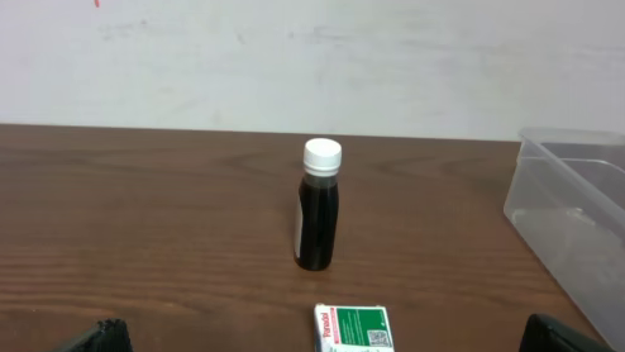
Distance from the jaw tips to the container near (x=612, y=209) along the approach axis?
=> 20.0cm.
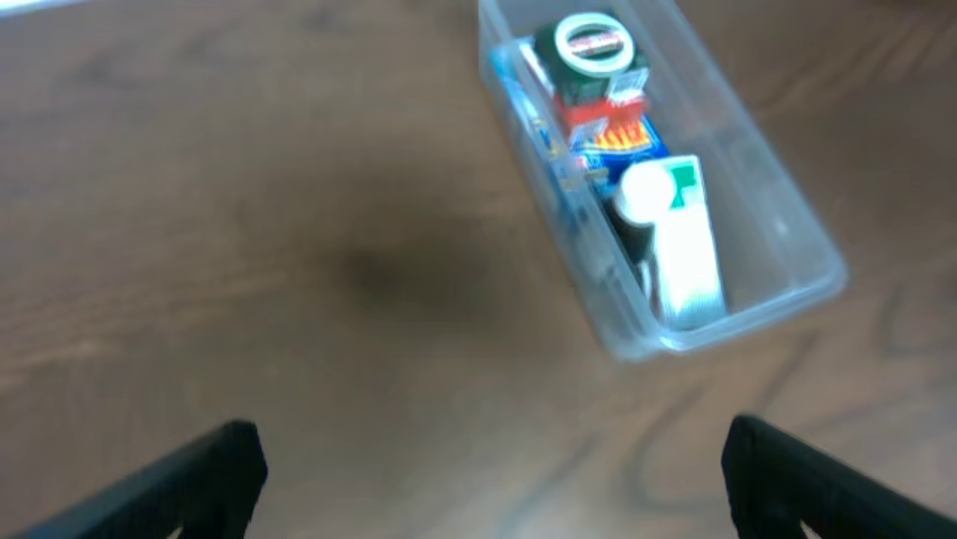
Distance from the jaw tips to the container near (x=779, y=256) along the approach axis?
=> 22.1cm.
